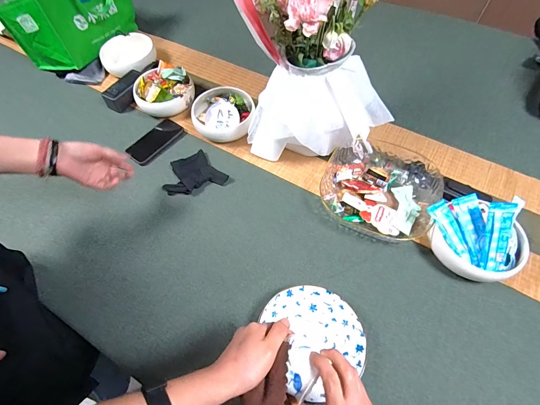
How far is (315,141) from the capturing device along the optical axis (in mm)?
636

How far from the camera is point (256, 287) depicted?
1.935 feet

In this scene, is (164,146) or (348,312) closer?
(348,312)

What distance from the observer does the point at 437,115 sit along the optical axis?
829 millimetres

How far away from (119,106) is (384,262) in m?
0.776

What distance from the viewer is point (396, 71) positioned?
0.882 meters

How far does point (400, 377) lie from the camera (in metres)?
0.517

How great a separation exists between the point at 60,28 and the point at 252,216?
745mm

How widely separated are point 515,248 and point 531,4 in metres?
1.151

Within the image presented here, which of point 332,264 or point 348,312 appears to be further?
point 332,264

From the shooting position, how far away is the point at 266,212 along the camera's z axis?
2.237 ft

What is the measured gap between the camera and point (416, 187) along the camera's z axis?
0.703 meters

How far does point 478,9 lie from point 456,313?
144.8cm

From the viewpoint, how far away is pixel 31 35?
0.815 m

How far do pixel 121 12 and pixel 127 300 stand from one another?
88.8 centimetres

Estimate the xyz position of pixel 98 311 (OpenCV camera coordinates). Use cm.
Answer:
(-31.6, 20.1, 55.0)

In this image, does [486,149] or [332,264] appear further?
[486,149]

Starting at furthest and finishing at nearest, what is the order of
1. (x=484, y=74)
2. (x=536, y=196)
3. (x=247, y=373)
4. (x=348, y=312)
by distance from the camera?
(x=484, y=74), (x=536, y=196), (x=348, y=312), (x=247, y=373)

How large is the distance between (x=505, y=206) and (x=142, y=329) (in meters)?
0.663

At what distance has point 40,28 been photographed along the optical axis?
0.807m

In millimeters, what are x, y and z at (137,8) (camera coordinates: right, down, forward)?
(-513, -746, 1163)

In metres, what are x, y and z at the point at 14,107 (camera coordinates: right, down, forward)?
(-0.761, -0.282, 0.880)

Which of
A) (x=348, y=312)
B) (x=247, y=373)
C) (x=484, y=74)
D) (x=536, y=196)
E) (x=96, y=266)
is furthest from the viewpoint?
(x=484, y=74)
